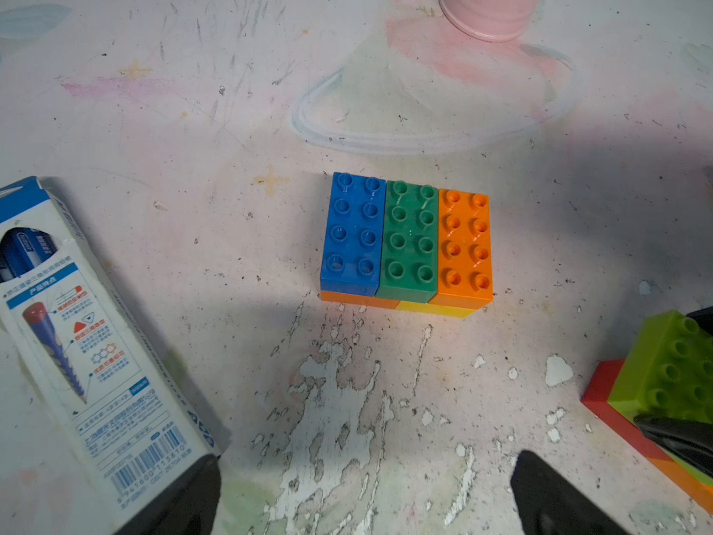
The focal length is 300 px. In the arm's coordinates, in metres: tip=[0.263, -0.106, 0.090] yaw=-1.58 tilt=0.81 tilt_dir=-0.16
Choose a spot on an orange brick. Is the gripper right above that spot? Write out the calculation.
Orange brick: at (707, 495)
Spot straight below the gripper: (346, 428)
Error right in the image ~ 0.212 m
Error up in the image ~ -0.036 m
Image right, in the arm's axes = (cos(yaw), sin(yaw)) = (cos(-1.58), sin(-1.58)) = (-0.009, -1.000)
Image up, in the arm's axes = (-sin(yaw), cos(yaw)) = (1.000, -0.009)
Move = error right * image right + error up * image up = 0.212 * (-0.009, -1.000) + (-0.036) * (1.000, -0.009) = (-0.038, -0.212) m
Goal = tip + move = (0.263, -0.106) + (-0.038, -0.212) = (0.225, -0.318) m
Length of the move = sqrt((-0.038)**2 + (-0.212)**2) = 0.215 m
Lined up (within 0.02 m)? 0.215 >= 0.02, so no
